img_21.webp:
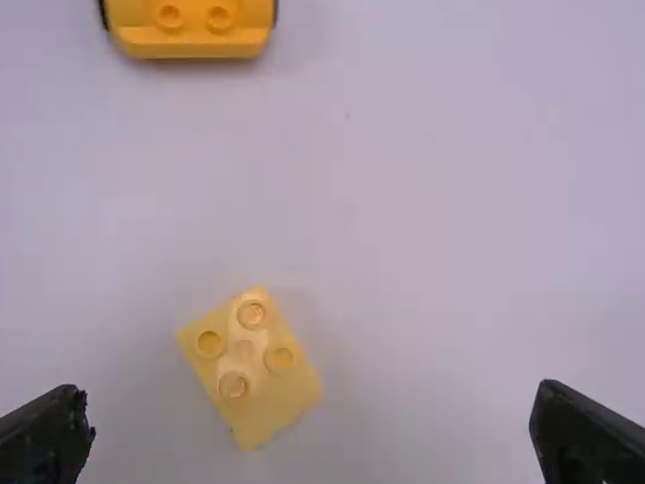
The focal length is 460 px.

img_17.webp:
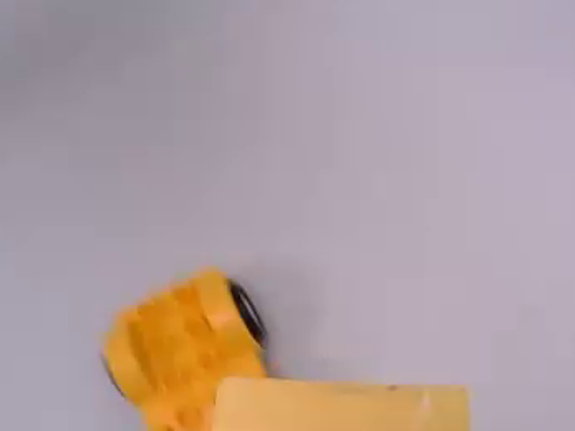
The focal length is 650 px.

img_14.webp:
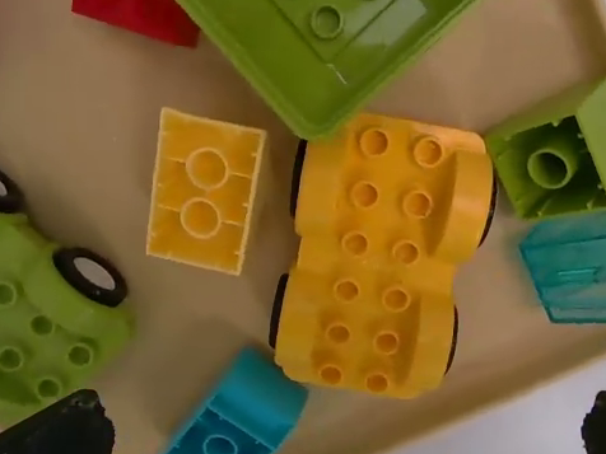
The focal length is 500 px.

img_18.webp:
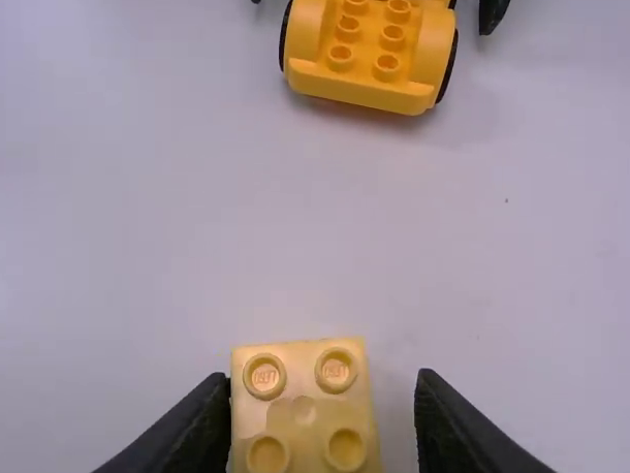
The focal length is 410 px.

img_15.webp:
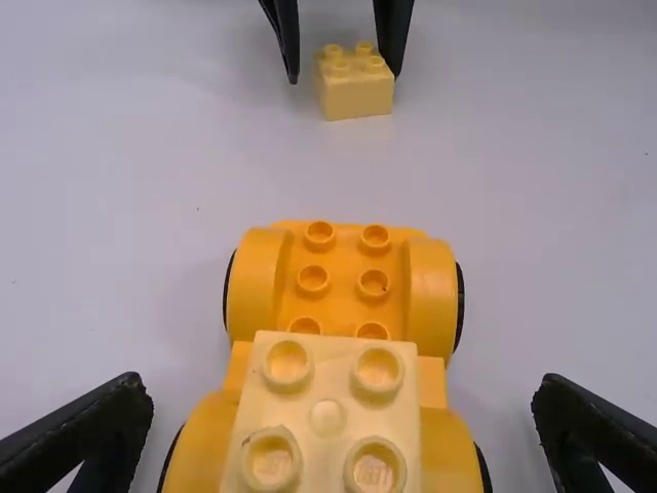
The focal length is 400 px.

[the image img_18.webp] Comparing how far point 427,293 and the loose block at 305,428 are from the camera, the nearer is the loose block at 305,428.
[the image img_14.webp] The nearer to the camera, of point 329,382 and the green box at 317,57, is the green box at 317,57.
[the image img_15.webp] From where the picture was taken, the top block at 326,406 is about 2.7 in away.
